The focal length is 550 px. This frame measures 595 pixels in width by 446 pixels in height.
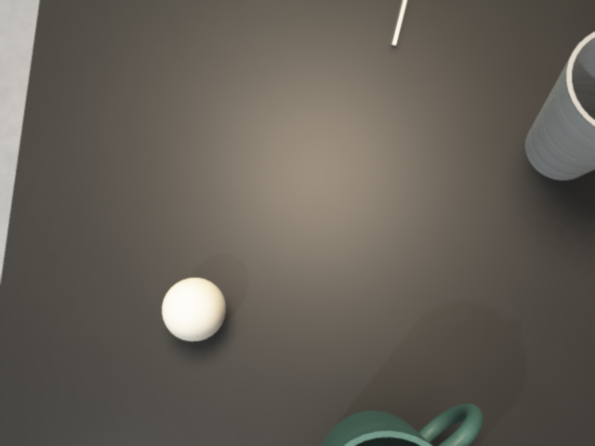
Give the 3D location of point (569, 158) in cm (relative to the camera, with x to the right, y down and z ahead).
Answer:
(19.0, -4.5, 38.3)

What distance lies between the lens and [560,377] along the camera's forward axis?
0.398 meters

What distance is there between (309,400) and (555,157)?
252 millimetres

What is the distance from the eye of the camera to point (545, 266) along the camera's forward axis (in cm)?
41.8

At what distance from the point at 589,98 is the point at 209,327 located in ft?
1.075

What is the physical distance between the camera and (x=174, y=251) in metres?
0.439

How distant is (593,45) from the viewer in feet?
1.152

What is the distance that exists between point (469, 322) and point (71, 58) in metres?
0.405

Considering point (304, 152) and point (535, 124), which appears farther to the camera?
point (304, 152)

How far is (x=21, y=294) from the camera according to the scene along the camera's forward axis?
1.439 ft

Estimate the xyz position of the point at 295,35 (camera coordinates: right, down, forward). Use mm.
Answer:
(-2, -163, 478)

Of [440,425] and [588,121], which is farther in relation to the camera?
[440,425]

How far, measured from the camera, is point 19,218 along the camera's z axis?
0.454m

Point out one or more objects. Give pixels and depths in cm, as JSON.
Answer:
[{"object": "ball", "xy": [193, 309], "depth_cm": 38.1}]

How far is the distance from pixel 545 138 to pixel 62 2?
431 mm

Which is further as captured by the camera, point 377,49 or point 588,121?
point 377,49

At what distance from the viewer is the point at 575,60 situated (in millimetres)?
357

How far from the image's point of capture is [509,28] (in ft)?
1.532
